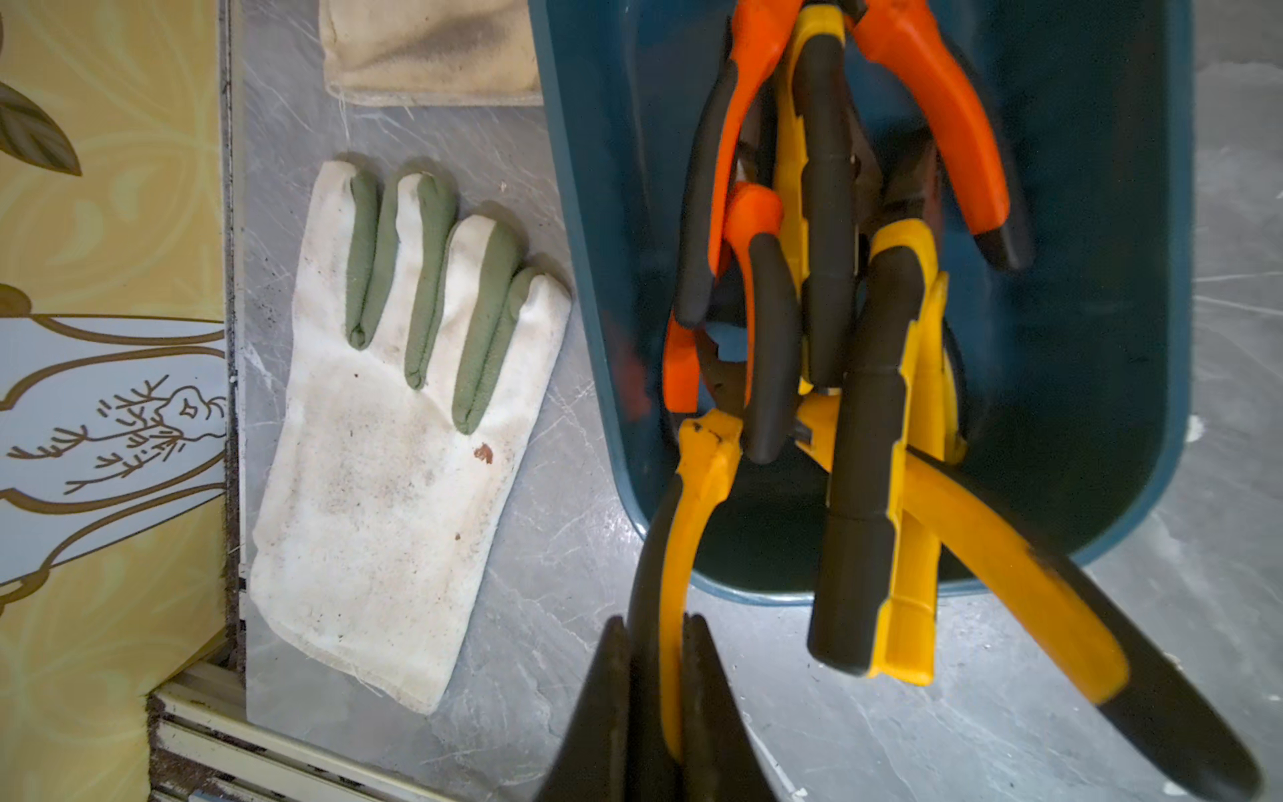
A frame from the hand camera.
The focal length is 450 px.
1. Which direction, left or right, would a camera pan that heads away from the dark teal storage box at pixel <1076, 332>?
Left
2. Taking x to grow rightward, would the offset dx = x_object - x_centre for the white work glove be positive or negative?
Negative
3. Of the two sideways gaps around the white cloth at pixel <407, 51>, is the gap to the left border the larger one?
No
